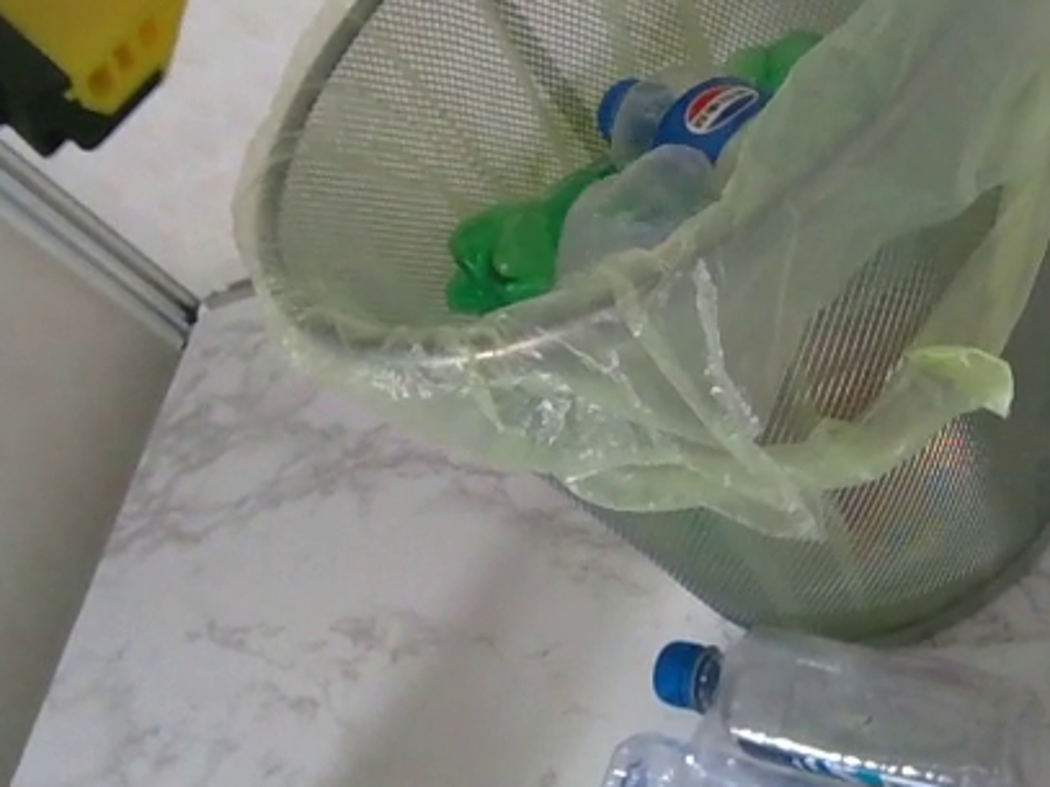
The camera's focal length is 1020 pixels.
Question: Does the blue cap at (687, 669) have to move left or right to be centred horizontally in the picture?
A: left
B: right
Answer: A

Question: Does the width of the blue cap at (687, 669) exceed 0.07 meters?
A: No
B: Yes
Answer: A

